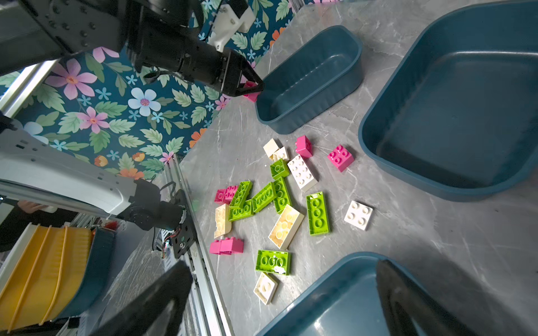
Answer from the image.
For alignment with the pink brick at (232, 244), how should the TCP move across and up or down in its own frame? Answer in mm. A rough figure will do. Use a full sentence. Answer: It's 87 mm to the left and 205 mm down in the gripper's frame.
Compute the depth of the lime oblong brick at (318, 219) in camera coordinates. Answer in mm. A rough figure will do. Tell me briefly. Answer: 305 mm, roughly.
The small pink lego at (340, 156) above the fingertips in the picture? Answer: Yes.
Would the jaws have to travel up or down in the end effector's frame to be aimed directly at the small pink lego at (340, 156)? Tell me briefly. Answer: Shift down.
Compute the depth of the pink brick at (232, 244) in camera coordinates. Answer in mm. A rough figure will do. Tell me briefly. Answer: 358 mm, roughly.
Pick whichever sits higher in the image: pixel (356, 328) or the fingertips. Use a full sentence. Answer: The fingertips are higher in the image.
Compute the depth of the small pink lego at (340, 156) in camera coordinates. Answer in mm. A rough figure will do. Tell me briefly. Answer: 321 mm, roughly.
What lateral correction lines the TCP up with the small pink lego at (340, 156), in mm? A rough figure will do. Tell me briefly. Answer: About 107 mm to the right.
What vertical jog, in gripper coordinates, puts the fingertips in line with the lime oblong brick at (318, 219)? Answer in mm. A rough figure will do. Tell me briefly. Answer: You'd move 128 mm down.
